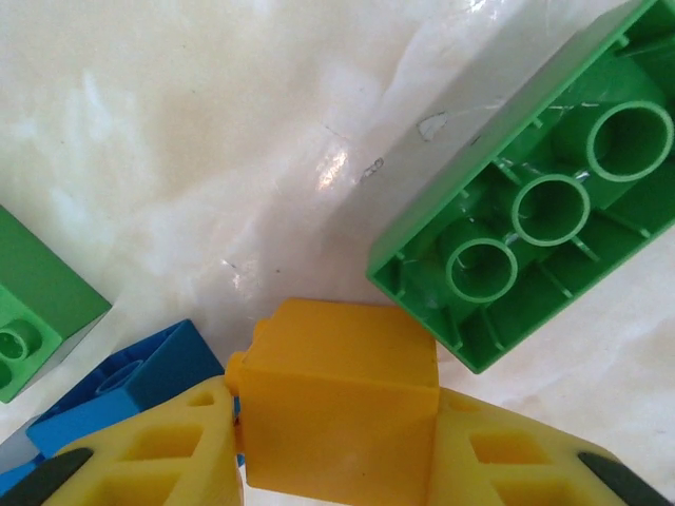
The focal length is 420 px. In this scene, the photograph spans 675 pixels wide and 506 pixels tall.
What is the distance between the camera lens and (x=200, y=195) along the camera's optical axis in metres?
0.103

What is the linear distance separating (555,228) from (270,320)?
0.062 m

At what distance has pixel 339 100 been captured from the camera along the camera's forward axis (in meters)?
0.092

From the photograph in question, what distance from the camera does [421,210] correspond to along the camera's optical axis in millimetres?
83

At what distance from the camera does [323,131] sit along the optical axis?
0.094 m

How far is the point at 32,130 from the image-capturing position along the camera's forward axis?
103mm

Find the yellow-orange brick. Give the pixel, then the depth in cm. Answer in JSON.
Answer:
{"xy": [338, 369], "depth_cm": 7.8}

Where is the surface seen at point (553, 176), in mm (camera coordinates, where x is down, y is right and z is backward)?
(-14, 39, -71)

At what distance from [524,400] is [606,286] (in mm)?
36

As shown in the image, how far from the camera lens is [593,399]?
10.7 cm

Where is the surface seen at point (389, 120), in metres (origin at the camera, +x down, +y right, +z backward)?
(-0.030, 0.013, -0.092)

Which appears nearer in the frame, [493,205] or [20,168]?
[493,205]

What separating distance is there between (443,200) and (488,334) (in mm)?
31

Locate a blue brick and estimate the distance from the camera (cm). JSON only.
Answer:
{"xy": [137, 380], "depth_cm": 9.5}

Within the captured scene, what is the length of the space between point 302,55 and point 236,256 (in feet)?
0.166

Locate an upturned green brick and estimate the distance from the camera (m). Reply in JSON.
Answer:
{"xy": [538, 200], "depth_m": 0.080}

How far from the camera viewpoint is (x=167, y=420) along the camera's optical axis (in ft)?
0.240

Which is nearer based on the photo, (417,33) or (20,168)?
(417,33)

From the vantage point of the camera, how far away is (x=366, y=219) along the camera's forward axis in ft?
0.327
